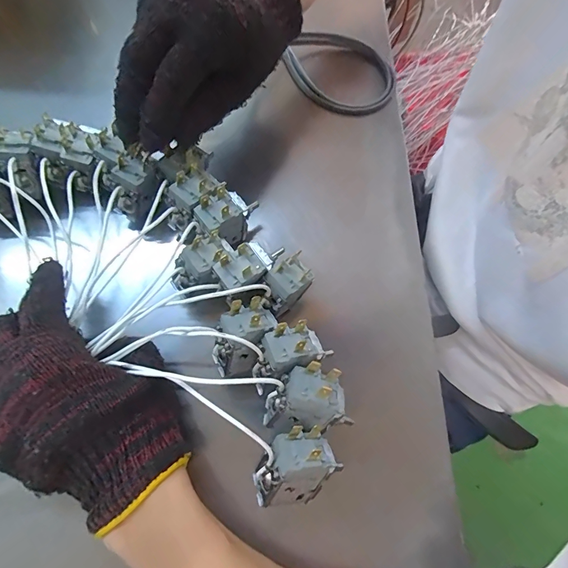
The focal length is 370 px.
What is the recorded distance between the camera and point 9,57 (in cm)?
43.6

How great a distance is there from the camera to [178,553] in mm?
194

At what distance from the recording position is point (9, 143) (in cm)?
27.8

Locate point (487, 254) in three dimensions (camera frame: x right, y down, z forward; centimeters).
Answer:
(17.7, -2.6, 32.5)

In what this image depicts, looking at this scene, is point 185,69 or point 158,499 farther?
point 185,69

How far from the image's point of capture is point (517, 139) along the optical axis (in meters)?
0.287

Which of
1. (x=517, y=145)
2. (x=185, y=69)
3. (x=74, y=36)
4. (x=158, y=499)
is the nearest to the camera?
(x=158, y=499)

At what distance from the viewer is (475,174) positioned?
32.4cm

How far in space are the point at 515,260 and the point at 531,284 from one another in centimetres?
2.7

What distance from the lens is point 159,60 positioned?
234mm

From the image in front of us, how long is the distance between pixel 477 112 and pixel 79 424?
356 millimetres

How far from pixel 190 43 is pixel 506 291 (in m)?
0.290

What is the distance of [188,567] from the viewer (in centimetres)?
19.1

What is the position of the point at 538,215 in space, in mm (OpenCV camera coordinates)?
(180, -48, 265)

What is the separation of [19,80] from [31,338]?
16.45 inches

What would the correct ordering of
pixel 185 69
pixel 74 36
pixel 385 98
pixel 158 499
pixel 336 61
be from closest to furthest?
pixel 158 499 → pixel 185 69 → pixel 385 98 → pixel 336 61 → pixel 74 36

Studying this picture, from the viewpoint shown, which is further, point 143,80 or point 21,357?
point 143,80

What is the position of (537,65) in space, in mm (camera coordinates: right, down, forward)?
(177, -153, 261)

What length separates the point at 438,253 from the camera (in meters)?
0.357

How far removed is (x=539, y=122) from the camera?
0.858 ft

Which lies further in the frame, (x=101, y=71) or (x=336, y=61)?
(x=101, y=71)

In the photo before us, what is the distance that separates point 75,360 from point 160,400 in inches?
2.13

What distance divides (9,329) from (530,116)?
1.248 feet
